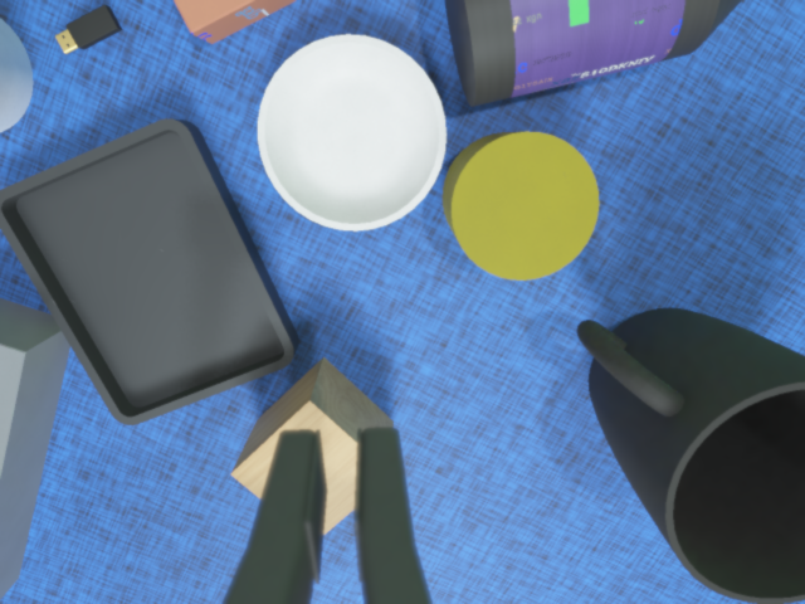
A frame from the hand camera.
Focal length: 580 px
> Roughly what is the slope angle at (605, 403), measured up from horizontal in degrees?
85°
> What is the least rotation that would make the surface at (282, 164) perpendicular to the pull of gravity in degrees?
47°
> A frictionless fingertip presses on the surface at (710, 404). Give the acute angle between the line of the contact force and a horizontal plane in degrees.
0°
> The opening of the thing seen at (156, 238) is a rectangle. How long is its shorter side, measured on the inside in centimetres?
9 centimetres
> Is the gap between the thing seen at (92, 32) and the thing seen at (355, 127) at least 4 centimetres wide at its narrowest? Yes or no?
yes
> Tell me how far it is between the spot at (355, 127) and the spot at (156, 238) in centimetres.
11 centimetres
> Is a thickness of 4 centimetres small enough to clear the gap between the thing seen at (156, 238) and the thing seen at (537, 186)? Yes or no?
yes
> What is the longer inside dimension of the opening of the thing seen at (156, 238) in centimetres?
11 centimetres
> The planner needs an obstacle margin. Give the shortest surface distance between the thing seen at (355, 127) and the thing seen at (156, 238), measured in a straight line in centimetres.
2 centimetres
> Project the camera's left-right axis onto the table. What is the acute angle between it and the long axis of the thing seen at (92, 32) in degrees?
24°
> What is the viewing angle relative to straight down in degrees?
16°
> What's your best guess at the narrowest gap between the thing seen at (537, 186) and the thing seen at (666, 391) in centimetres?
3 centimetres
